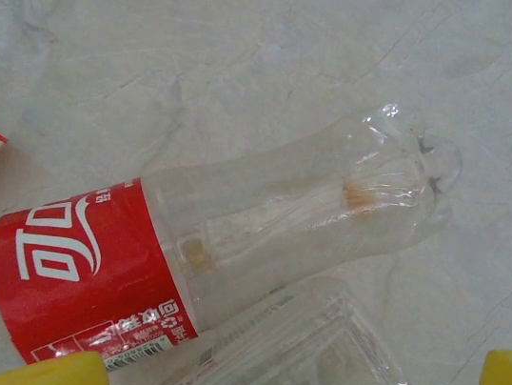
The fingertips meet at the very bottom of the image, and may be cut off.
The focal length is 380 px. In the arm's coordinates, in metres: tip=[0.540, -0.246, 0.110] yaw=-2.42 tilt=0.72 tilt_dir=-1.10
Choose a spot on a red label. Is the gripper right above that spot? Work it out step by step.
Red label: pixel (83, 281)
Going straight down, the gripper lands at: (255, 348)
Gap right in the picture ≈ -0.057 m
Gap up in the picture ≈ 0.023 m
Picture right, in the arm's axes = (cos(yaw), sin(yaw)) = (cos(-2.42), sin(-2.42)) = (-0.751, -0.661)
Picture up, in the arm's axes = (-sin(yaw), cos(yaw)) = (0.661, -0.751)
Move = gap right × picture right + gap up × picture up = -0.057 × (-0.751, -0.661) + 0.023 × (0.661, -0.751) = (0.058, 0.020) m
New position = tip + move = (0.540, -0.246) + (0.058, 0.020) = (0.598, -0.226) m
Distance to move = √(0.058² + 0.020²) = 0.061 m
Lined up (within 0.02 m)? 0.061 ≥ 0.02, so no
